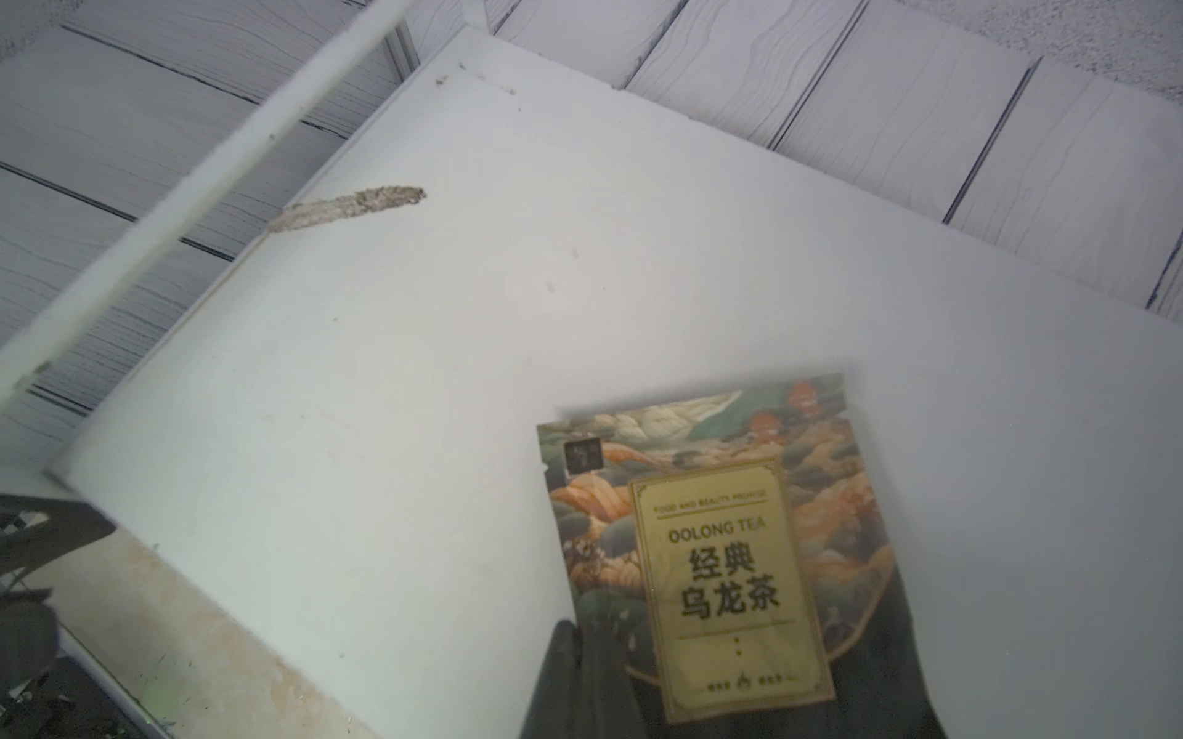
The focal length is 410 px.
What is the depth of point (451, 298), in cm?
13.0
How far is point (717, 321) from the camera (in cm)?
12.6
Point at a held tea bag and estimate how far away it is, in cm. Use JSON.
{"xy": [718, 545], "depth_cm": 10.0}
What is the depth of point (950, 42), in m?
0.309
